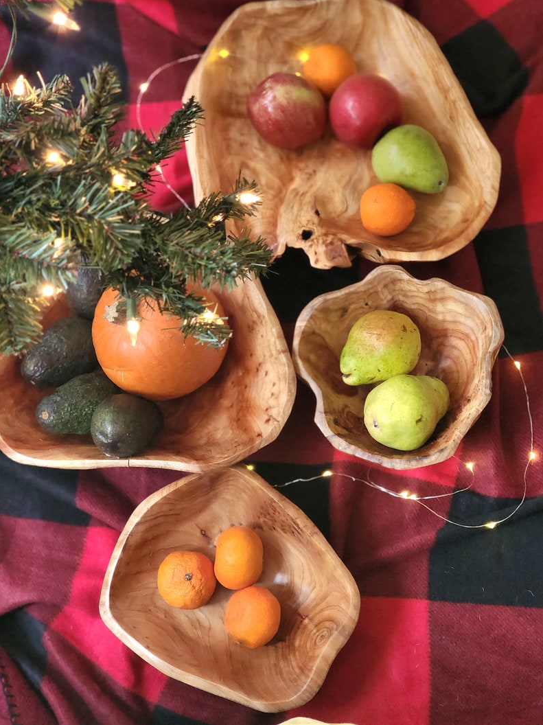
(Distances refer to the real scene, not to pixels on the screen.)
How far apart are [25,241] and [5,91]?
284 millimetres

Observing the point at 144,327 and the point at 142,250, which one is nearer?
the point at 142,250

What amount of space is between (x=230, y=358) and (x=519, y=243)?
0.51m

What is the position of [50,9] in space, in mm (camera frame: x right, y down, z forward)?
(-237, -379, 579)

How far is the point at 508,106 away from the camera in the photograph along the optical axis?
0.95m

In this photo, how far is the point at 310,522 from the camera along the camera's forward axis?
749mm

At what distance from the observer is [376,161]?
0.85 metres

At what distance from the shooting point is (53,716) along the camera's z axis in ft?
2.56

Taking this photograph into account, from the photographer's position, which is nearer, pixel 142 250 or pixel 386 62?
pixel 142 250

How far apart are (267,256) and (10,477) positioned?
1.97 ft

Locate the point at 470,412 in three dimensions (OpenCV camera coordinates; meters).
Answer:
(0.25, 0.06, 0.69)

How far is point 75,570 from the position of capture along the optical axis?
85cm

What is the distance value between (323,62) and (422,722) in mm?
994

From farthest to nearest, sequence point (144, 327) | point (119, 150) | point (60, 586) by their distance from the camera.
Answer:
point (60, 586), point (144, 327), point (119, 150)

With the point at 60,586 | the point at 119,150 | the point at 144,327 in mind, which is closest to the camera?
the point at 119,150

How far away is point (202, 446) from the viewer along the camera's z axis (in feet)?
2.52

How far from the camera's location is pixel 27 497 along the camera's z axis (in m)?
0.89

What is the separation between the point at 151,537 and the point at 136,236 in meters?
0.45

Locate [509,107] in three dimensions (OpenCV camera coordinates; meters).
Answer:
(0.42, -0.45, 0.95)

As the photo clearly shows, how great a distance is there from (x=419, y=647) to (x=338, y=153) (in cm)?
78

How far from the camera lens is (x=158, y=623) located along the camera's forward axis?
75cm

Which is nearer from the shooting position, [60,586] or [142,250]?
[142,250]

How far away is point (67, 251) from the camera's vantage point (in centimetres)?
45
